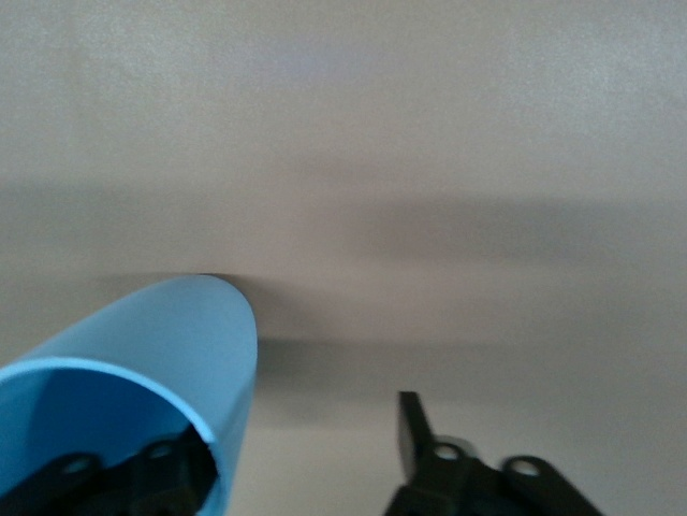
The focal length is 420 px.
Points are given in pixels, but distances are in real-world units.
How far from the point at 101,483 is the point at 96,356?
0.033 meters

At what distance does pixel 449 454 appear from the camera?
11.1 centimetres

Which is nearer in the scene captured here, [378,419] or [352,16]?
[352,16]

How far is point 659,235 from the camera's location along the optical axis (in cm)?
20.5

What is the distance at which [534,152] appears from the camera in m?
0.193

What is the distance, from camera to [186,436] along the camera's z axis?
0.403 feet

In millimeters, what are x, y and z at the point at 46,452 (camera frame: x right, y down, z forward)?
(-103, 66, 141)

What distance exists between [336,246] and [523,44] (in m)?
0.123

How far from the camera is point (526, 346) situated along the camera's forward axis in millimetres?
221

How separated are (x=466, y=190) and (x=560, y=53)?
0.233 ft

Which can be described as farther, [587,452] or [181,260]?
[587,452]

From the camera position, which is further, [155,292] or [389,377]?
[389,377]

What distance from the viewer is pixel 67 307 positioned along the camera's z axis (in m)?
0.213

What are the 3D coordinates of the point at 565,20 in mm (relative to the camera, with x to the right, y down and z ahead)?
(95, -103, 178)

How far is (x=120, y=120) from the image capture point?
18.8 centimetres

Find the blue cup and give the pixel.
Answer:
(129,387)

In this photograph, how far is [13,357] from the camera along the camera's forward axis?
22.1cm

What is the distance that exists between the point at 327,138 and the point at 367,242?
53 mm
